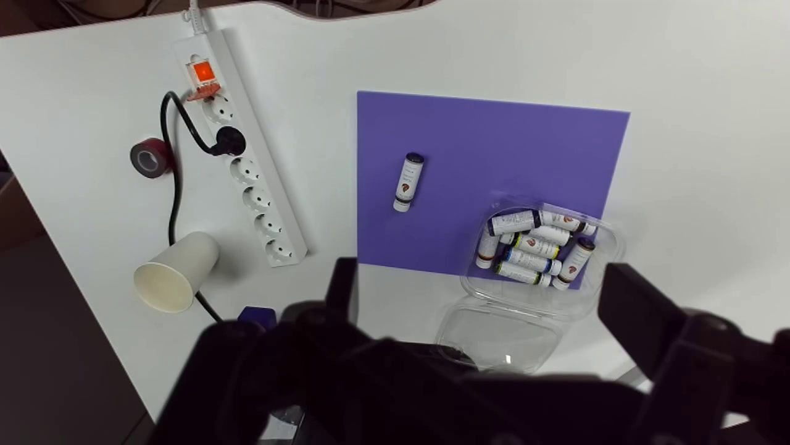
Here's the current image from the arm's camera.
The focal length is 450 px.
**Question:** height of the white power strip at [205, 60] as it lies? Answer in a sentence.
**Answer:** It stands 3.8 cm high.

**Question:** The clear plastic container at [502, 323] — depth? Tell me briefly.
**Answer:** Depth: 69.8 cm.

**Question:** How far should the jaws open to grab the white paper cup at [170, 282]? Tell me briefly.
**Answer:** Best guess: 7.8 cm.

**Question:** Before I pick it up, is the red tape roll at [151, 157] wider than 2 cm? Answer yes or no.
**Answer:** Yes

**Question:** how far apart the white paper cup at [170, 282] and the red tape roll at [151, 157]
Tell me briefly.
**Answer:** 17.8 cm or so.

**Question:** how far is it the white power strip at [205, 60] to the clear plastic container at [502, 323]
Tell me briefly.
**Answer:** Roughly 54.4 cm.

